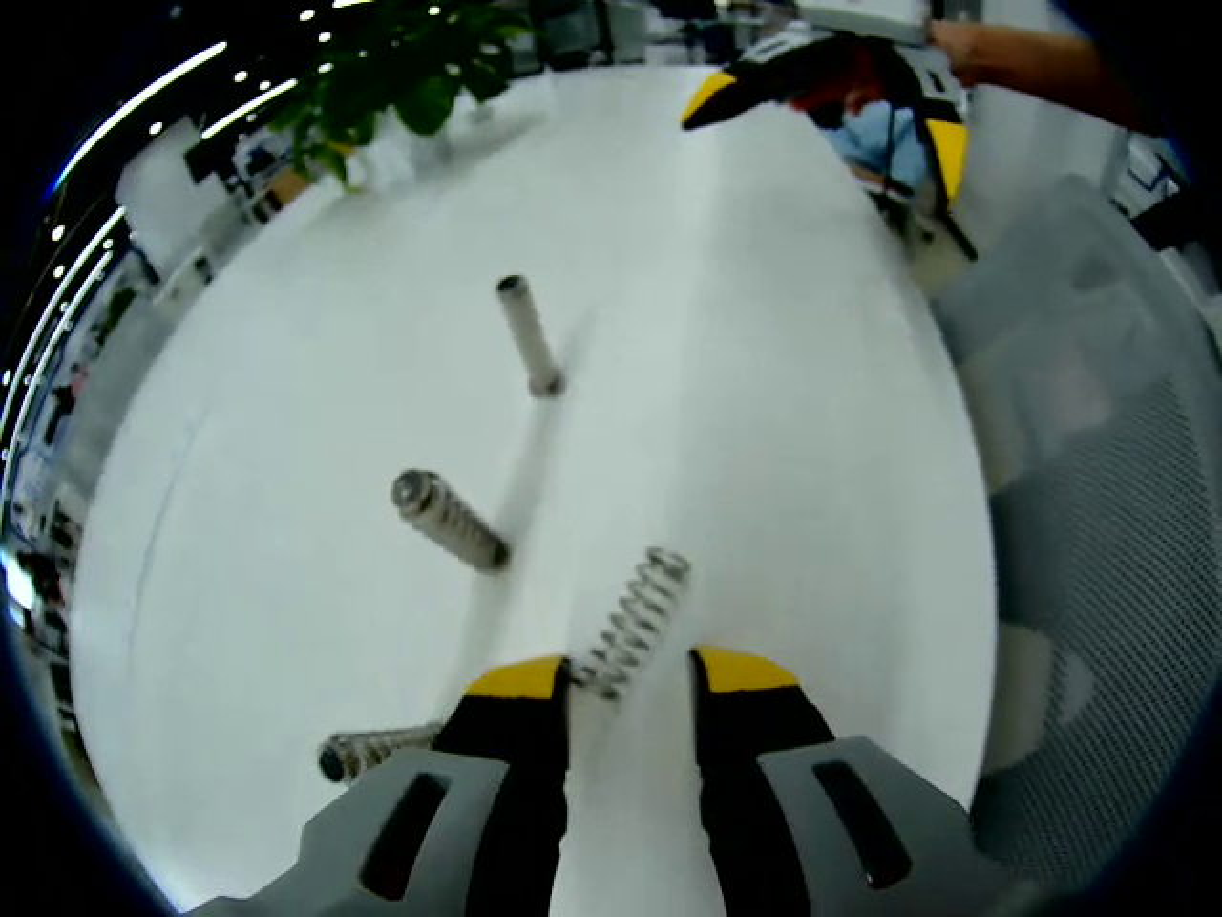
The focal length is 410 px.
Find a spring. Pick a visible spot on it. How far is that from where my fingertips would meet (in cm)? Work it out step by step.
Where the fingertips would meet: pixel (635, 658), depth ≈ 11.6 cm
Spring: pixel (634, 631), depth ≈ 12.5 cm
Ahead = object depth − fingertip depth = 12.5 − 11.6 = 0.9 cm
Right of the fingertips ≈ 0.0 cm
Down from the fingertips ≈ -0.5 cm
Straight-line distance = √(ahead² + right² + down²) = √(0.9² + 0.0² + (-0.5)²) = 1.0 cm
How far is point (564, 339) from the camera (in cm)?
19.2
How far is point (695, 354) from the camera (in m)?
0.180
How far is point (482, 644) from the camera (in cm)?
12.6
